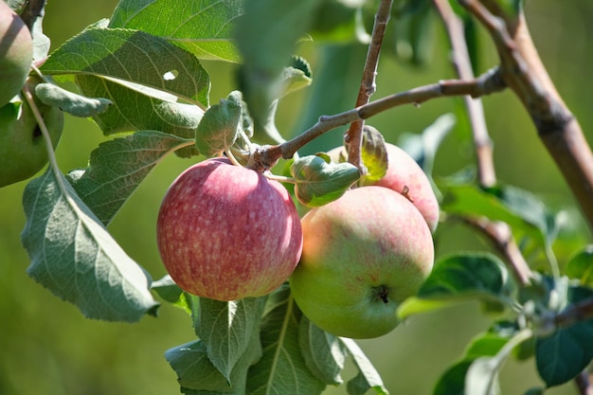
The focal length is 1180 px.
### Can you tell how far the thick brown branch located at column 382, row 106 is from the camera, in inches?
21.7

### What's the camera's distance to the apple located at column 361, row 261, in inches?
21.5

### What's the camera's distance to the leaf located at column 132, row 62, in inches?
21.7

